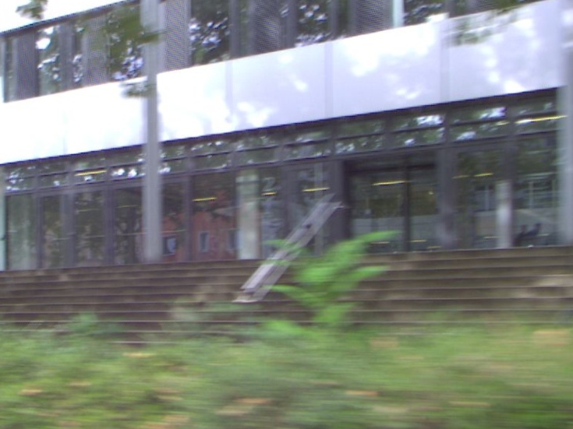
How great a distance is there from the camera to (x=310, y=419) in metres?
5.12

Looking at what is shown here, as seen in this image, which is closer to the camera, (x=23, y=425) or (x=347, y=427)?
(x=347, y=427)

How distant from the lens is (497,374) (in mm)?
4348

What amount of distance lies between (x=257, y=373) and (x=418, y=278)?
7550mm

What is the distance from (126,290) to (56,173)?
38.0 feet

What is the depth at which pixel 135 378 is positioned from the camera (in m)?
6.22

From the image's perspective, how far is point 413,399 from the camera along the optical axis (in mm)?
4443

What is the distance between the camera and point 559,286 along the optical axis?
11476mm

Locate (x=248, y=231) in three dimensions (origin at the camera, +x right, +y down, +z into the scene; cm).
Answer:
(-101, 43, 1983)

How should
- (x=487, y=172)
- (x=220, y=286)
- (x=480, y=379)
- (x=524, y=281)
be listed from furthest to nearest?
(x=487, y=172) > (x=220, y=286) > (x=524, y=281) > (x=480, y=379)

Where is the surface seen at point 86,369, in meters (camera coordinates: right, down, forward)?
(-1.58, 1.18, 5.87)

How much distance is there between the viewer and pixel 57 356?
673cm

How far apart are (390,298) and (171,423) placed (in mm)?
7134

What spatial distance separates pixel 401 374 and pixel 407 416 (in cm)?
56

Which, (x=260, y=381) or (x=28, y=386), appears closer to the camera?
(x=260, y=381)

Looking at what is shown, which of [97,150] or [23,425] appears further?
[97,150]

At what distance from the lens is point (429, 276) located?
12429 mm

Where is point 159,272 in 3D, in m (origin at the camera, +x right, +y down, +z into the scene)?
(-2.44, 1.06, 14.58)

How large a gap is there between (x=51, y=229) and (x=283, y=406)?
19809 millimetres

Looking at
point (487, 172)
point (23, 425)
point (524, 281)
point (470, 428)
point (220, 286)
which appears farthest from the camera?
point (487, 172)

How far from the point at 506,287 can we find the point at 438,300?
1.03 metres

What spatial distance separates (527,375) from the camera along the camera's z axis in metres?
4.36

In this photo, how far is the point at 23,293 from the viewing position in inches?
588
